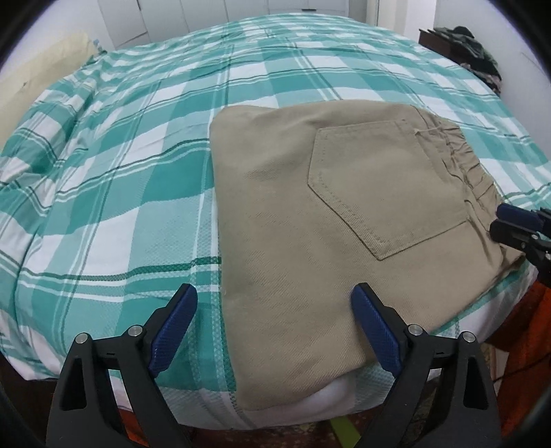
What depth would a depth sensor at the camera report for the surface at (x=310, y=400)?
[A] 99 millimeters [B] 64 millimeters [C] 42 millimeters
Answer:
A
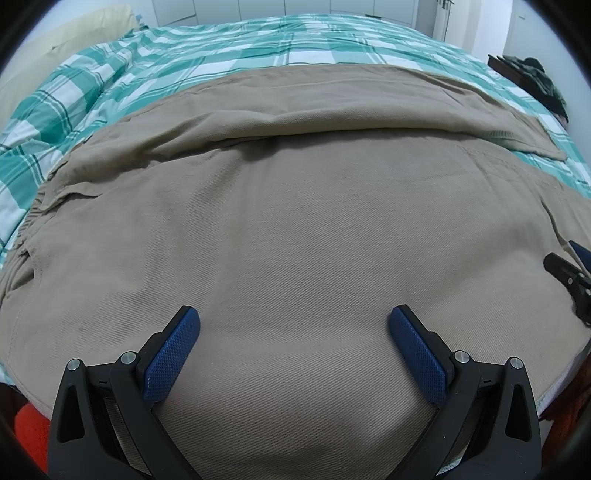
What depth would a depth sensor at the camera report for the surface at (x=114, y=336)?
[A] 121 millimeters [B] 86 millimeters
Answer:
B
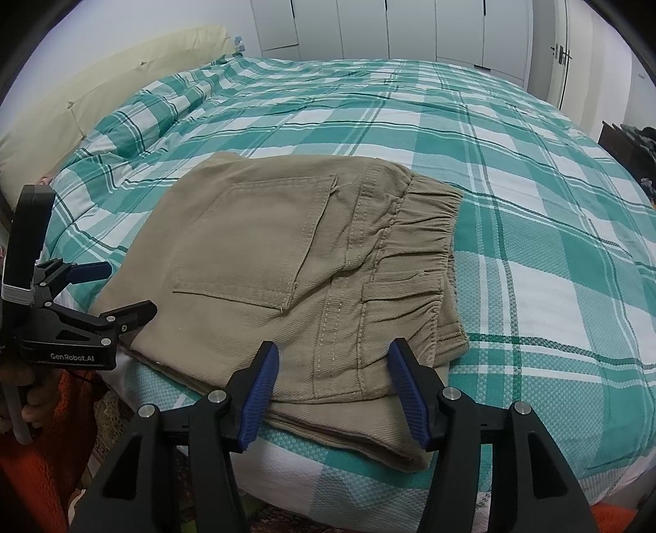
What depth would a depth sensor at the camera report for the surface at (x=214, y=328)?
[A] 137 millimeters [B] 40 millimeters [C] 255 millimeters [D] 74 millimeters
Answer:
A
